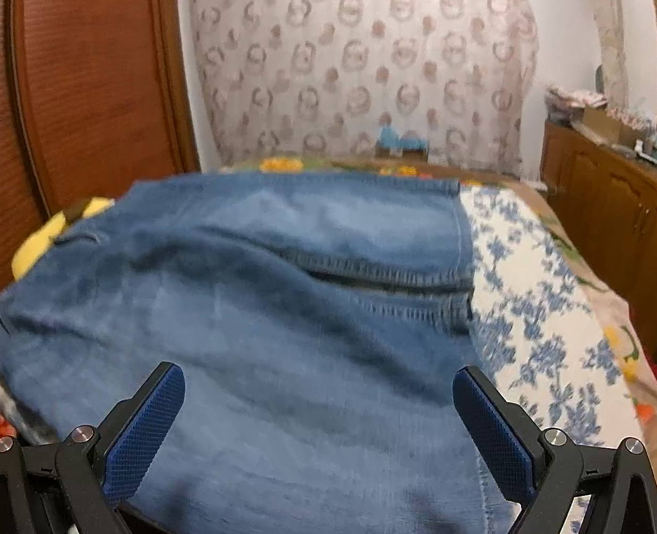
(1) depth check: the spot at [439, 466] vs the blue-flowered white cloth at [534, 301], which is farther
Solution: the blue-flowered white cloth at [534, 301]
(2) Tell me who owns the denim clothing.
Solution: I can't tell who owns the denim from this photo.
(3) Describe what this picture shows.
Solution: A two-fingered gripper is held over blue denim clothing spread on a flower-patterned surface, with a patterned curtain behind and wooden furniture on both sides.
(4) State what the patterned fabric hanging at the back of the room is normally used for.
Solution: It looks like a curtain, which is normally used to cover a window for privacy and to block light.
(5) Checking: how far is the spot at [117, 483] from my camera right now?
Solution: around 5.4 cm
